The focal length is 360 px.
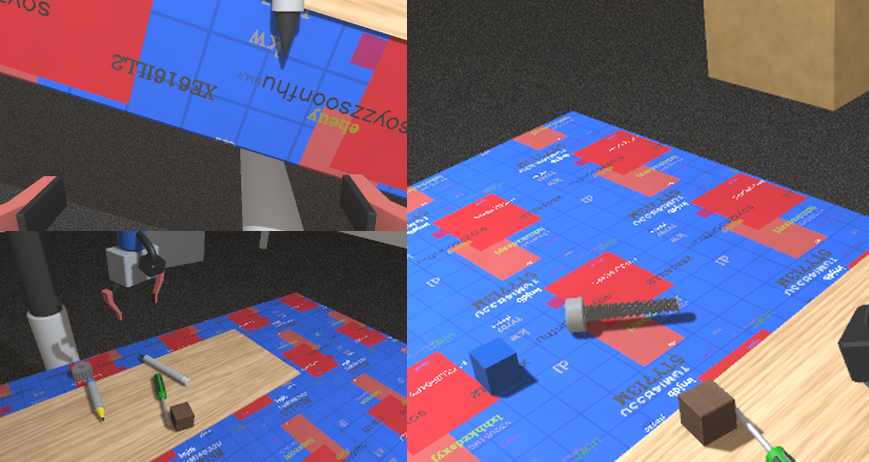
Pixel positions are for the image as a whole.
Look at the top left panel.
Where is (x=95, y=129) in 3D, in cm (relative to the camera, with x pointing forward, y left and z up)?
(93.6, 27.6, -3.8)

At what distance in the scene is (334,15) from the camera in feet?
0.578

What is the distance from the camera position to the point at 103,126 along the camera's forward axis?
931 millimetres

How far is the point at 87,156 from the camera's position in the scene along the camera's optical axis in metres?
0.962

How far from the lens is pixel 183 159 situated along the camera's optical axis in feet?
3.089

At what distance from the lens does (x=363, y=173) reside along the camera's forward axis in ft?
0.670

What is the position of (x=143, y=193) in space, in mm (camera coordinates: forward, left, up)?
(984, 165, -214)

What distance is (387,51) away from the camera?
0.597ft

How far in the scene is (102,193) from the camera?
99.3cm

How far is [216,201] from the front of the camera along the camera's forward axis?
3.191ft

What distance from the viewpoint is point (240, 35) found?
0.186 m
